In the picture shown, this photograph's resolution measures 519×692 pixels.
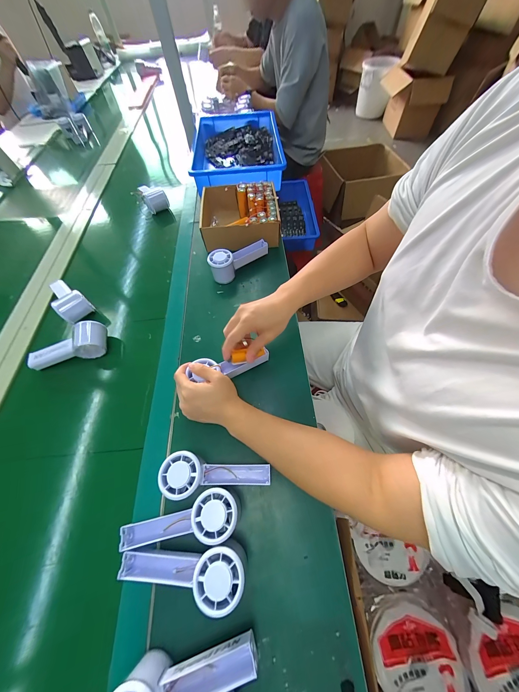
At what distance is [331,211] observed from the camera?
1.594 metres

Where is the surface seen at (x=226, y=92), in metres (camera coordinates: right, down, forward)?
(-0.177, -1.337, 1.224)

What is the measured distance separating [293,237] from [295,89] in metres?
0.720

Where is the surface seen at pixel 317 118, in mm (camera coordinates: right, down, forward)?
(304, -1190, 1214)

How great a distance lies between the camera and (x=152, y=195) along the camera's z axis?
0.713m

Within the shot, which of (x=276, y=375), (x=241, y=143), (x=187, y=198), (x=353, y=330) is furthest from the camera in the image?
(x=241, y=143)

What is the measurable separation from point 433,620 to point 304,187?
1643 mm

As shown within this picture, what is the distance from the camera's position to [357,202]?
1.573 meters

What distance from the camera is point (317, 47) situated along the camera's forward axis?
1.027 m

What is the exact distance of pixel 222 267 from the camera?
1.690 ft

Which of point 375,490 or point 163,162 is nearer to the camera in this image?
point 375,490

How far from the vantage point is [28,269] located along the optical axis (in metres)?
0.971

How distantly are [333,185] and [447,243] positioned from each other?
5.278 ft

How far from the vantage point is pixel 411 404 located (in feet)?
0.837

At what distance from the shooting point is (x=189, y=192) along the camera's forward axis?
805 mm

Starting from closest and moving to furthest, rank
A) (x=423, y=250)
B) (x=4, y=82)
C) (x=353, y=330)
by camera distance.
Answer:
1. (x=423, y=250)
2. (x=353, y=330)
3. (x=4, y=82)

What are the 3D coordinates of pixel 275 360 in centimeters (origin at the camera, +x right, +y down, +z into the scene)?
(3.4, 3.0, 48.6)

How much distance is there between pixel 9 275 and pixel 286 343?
4.011 feet

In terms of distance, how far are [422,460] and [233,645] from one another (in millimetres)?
294

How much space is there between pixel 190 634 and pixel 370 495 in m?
0.289

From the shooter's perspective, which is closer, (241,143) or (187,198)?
(187,198)

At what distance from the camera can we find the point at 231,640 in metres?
0.265

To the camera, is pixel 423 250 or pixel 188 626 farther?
pixel 188 626
